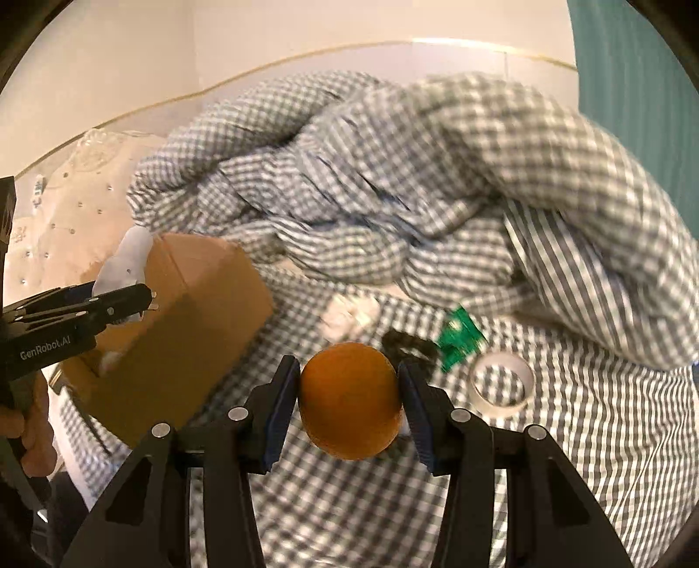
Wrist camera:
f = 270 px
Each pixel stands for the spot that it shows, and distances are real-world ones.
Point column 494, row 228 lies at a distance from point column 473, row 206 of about 1.6 in.
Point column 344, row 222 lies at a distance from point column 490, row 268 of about 10.0 in.
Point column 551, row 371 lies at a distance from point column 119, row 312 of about 17.3 in.
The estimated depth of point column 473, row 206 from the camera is 12.9 in.
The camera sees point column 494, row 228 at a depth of 12.5 in.
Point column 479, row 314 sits 14.3 in from the camera.
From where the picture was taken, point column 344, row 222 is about 18.0 in away.
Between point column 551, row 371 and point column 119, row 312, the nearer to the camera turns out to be point column 119, row 312.
